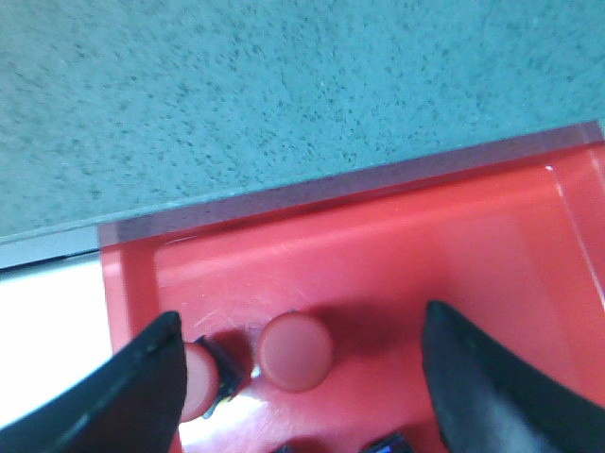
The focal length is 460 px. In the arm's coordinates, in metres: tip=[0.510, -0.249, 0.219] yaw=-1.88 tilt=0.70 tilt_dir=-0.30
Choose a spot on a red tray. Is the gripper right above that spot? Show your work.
Red tray: at (453, 246)
Where the gripper would land: (313, 362)
Error right in the picture: about 0.096 m
Error up in the picture: about 0.076 m
Picture right, in the arm's axes = (cos(yaw), sin(yaw)) = (cos(-1.88), sin(-1.88)) = (-0.304, -0.953)
Picture up, in the arm's axes = (-sin(yaw), cos(yaw)) = (0.953, -0.304)
Move = error right * picture right + error up * picture up = 0.096 * (-0.304, -0.953) + 0.076 * (0.953, -0.304) = (0.043, -0.115) m
Target = tip + move = (0.510, -0.249) + (0.043, -0.115) = (0.553, -0.364) m
Length of the move = sqrt(0.043^2 + (-0.115)^2) = 0.123 m
Lined up (within 0.02 m)? 0.123 >= 0.02, so no
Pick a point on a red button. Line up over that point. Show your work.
Red button: at (296, 353)
Where the gripper would land: (313, 362)
Error right in the picture: about -0.008 m
Error up in the picture: about 0.005 m
Picture right, in the arm's axes = (cos(yaw), sin(yaw)) = (cos(-1.88), sin(-1.88)) = (-0.304, -0.953)
Picture up, in the arm's axes = (-sin(yaw), cos(yaw)) = (0.953, -0.304)
Move = error right * picture right + error up * picture up = -0.008 * (-0.304, -0.953) + 0.005 * (0.953, -0.304) = (0.007, 0.006) m
Target = tip + move = (0.510, -0.249) + (0.007, 0.006) = (0.517, -0.243) m
Length of the move = sqrt(0.007^2 + 0.006^2) = 0.009 m
Lined up to begin with (within 0.02 m)? 0.009 < 0.02, so yes
